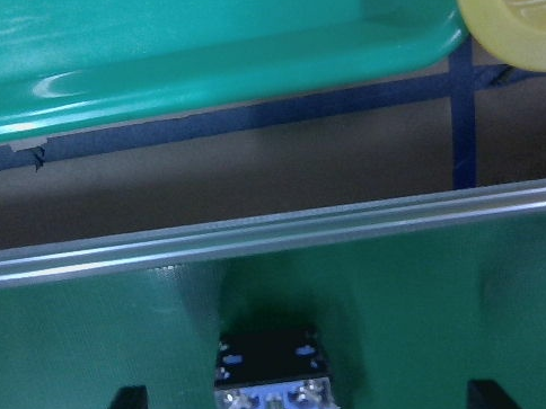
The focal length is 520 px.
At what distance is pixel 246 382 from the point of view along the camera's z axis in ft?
0.508

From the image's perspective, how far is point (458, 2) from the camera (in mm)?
182

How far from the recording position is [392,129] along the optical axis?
0.733 ft

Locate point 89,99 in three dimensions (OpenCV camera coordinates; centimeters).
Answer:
(-6.7, -3.8, 19.1)

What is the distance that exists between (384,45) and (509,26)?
43 mm

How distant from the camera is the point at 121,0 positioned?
20.1 cm

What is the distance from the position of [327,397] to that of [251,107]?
0.388 ft

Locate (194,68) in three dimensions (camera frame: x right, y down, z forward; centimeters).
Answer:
(-2.9, -5.1, 19.7)

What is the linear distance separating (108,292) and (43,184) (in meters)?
0.082

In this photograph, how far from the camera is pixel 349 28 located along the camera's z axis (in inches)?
8.03

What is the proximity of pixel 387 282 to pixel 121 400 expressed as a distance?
0.284 feet

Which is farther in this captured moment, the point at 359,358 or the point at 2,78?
the point at 2,78

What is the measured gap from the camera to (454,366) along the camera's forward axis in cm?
17.8

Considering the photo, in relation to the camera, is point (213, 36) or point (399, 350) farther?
point (213, 36)

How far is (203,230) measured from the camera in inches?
6.93

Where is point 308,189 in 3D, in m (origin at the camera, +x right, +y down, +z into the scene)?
(0.015, -0.006, 0.229)

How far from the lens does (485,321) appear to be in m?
0.174

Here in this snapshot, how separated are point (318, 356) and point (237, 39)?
0.408ft

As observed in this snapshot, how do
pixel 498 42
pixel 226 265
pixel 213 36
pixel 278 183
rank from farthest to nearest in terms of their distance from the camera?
1. pixel 278 183
2. pixel 213 36
3. pixel 498 42
4. pixel 226 265

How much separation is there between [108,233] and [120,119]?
6.1 centimetres

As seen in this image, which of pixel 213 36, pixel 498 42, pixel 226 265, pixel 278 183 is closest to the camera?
pixel 226 265

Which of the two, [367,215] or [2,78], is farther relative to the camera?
[2,78]

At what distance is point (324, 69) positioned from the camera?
19.0cm
